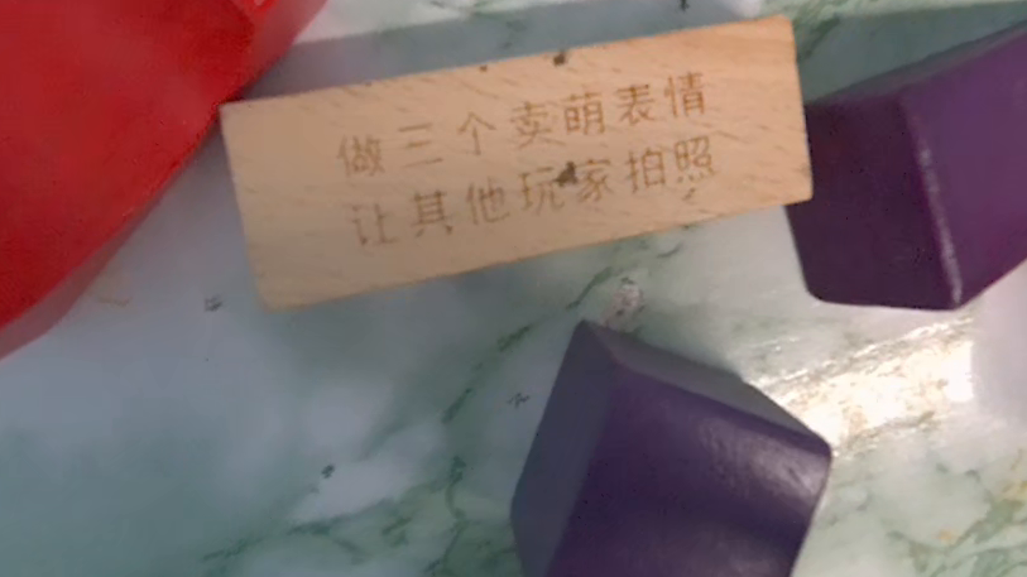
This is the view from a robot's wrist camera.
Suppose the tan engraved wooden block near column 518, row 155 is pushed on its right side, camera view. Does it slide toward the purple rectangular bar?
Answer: no
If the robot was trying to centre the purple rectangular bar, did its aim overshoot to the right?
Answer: no
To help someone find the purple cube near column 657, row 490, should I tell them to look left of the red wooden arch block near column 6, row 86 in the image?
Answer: no
